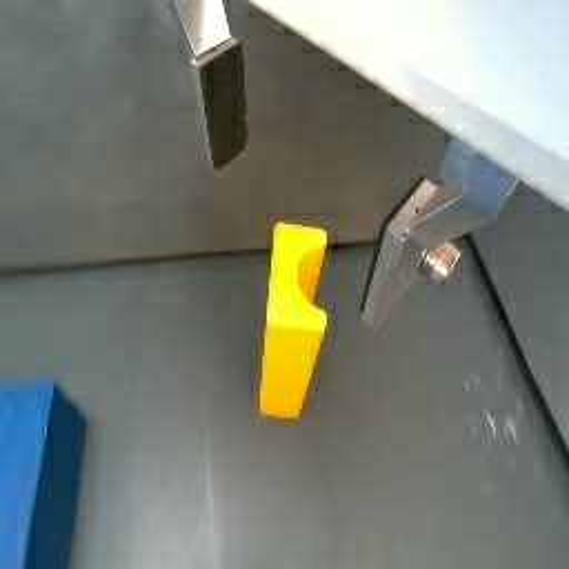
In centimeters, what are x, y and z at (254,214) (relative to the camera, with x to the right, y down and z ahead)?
(-2.0, -4.4, 29.2)

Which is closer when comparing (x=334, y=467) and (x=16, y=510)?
(x=16, y=510)

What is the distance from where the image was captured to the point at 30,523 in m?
0.165

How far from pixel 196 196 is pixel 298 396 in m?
0.147

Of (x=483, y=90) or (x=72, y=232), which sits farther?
(x=72, y=232)

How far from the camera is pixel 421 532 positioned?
222mm

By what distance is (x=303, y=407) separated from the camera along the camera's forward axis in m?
0.251

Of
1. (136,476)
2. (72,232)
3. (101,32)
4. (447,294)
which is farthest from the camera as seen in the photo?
(447,294)

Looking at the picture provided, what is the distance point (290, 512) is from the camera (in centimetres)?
22.1

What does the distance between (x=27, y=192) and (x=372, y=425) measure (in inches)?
11.43

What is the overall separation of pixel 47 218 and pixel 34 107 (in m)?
0.061

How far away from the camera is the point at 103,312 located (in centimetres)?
27.0

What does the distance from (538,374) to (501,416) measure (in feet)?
0.127

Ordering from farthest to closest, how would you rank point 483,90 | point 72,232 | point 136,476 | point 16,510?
point 72,232 > point 136,476 > point 16,510 > point 483,90

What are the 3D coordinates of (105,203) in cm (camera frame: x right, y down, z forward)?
(-13.6, -4.8, 27.3)

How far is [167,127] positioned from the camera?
0.881 ft

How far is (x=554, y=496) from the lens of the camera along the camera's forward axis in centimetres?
23.7

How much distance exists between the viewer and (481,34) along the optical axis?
69 mm

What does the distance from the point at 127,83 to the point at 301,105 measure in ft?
0.438

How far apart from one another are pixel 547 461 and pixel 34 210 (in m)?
0.407

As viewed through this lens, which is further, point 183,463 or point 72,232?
point 72,232

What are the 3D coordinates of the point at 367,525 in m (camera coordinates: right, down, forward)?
(0.058, 0.116, 0.221)

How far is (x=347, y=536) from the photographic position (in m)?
0.217
